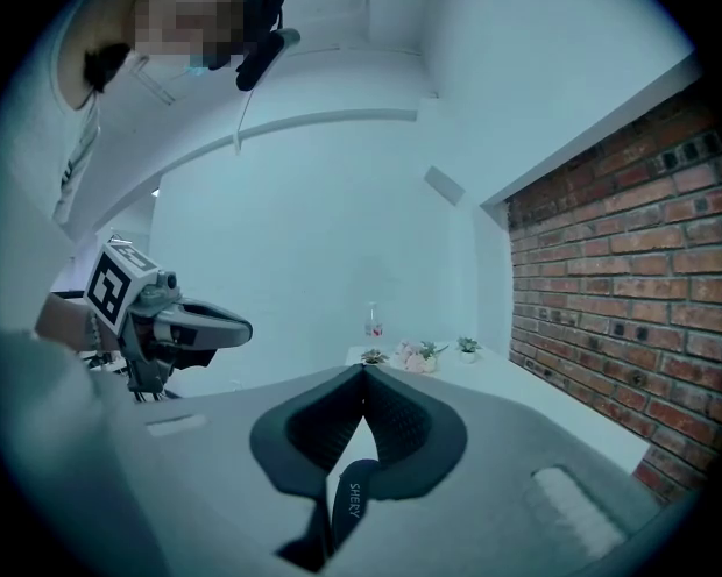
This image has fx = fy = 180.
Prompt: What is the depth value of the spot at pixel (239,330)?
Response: The camera is 173 mm from the spot at pixel (239,330).

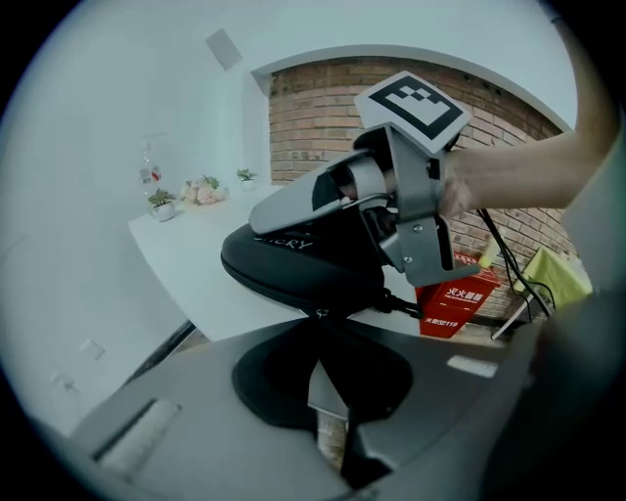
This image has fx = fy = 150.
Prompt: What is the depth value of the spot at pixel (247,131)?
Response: The camera is 632 mm from the spot at pixel (247,131).

